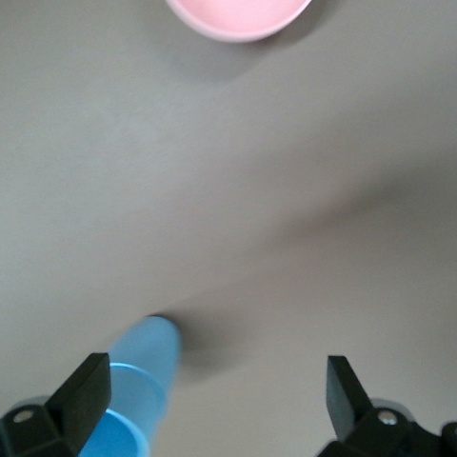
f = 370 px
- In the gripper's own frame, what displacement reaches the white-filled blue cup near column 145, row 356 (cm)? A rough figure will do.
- 8 centimetres to the left, then 8 centimetres down, then 18 centimetres forward
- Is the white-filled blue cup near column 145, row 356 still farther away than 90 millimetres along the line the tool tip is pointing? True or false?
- True
